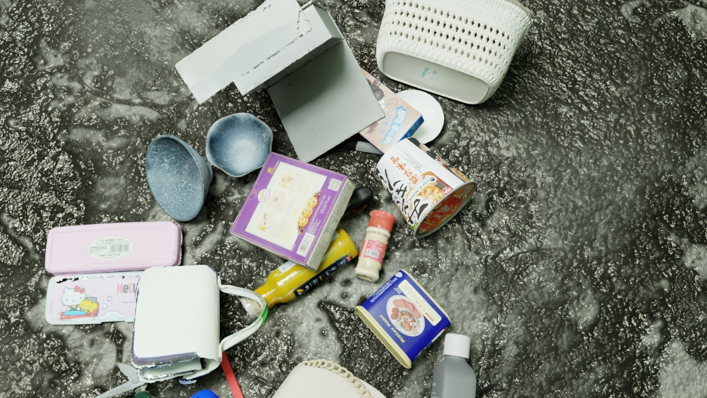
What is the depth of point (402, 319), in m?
0.727
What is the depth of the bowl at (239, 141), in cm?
82.9
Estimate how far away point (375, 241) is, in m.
0.772
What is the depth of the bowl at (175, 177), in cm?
80.1
